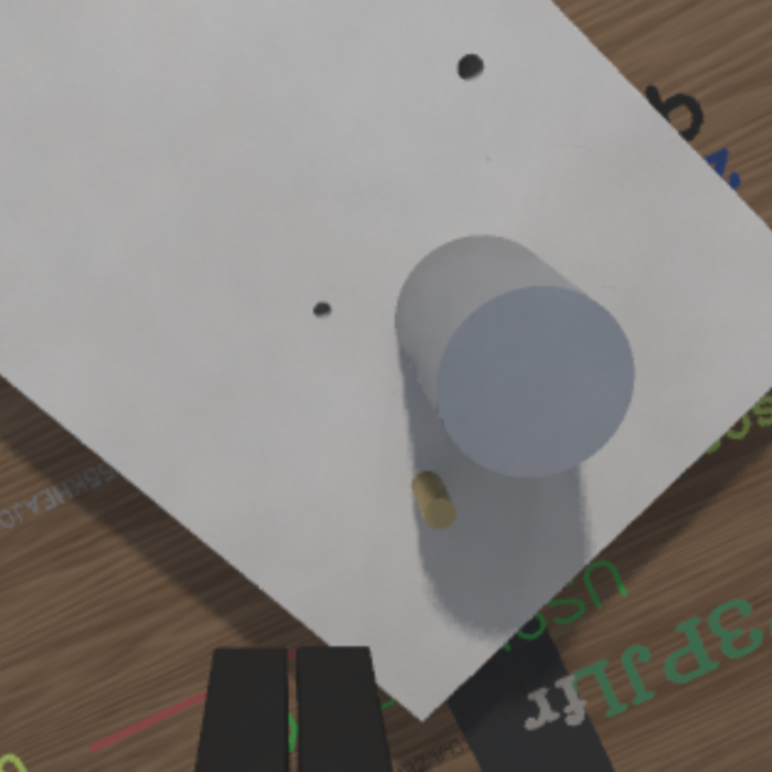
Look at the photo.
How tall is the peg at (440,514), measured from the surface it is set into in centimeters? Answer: 1.7 cm
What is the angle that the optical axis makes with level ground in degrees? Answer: 69 deg
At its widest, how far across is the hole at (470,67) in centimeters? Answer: 0.6 cm
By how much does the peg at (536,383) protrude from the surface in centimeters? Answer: 5.1 cm
